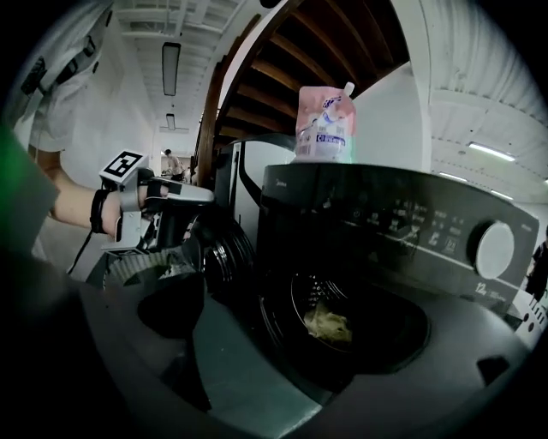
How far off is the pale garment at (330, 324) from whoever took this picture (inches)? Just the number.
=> 14
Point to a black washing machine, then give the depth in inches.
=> (367, 214), 6 in
